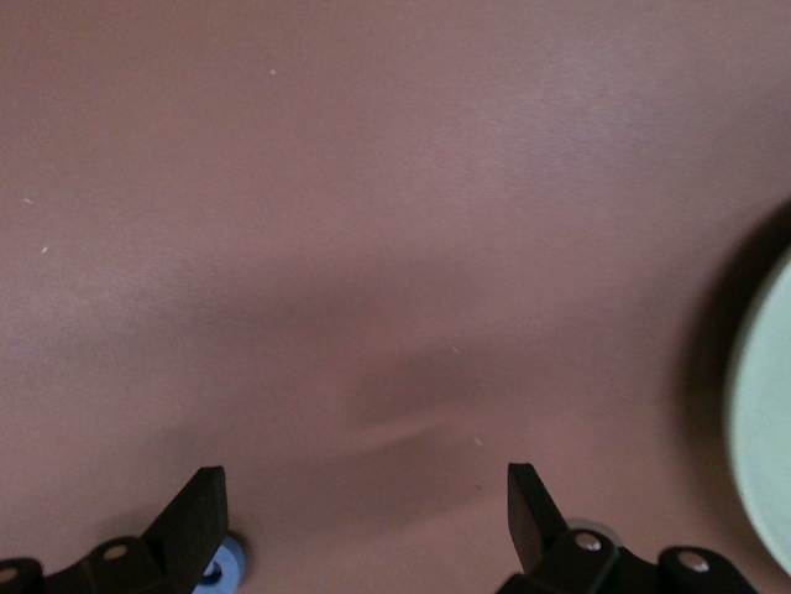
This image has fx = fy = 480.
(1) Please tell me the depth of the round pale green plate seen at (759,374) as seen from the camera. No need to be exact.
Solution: 19 centimeters
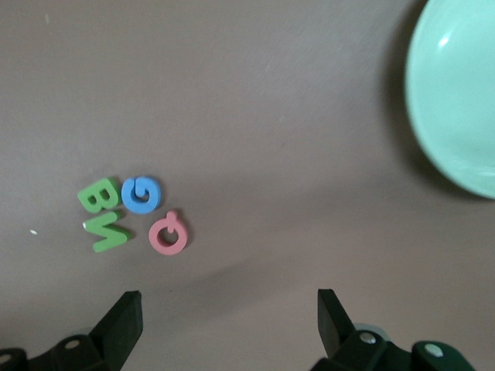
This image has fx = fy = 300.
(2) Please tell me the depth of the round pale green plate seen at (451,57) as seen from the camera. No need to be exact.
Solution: 24 centimeters
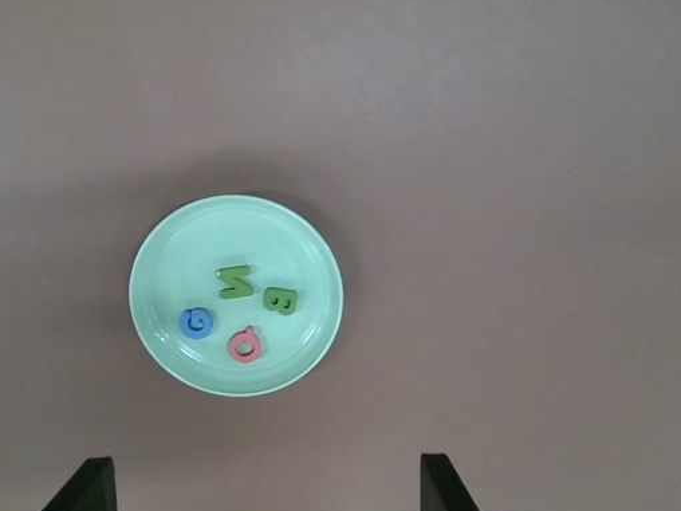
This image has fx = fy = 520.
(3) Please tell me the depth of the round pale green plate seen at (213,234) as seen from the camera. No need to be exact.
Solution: 49 centimeters
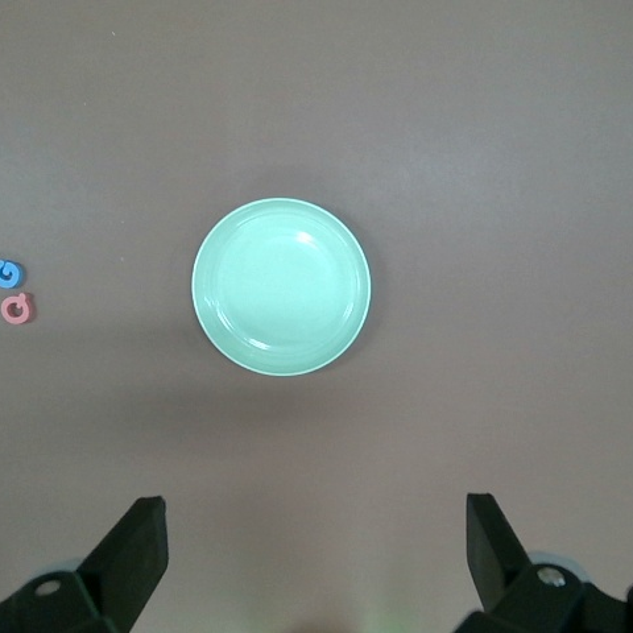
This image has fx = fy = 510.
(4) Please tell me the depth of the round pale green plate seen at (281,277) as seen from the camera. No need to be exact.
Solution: 59 centimeters
